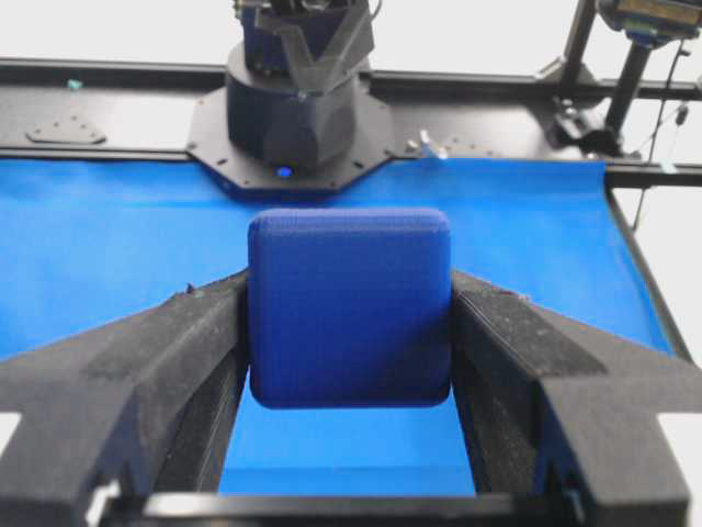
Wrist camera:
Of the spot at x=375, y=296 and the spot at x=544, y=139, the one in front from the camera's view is the spot at x=375, y=296.
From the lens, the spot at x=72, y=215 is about 25 inches away.
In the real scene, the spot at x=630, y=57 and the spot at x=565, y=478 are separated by 29 inches, point to point.
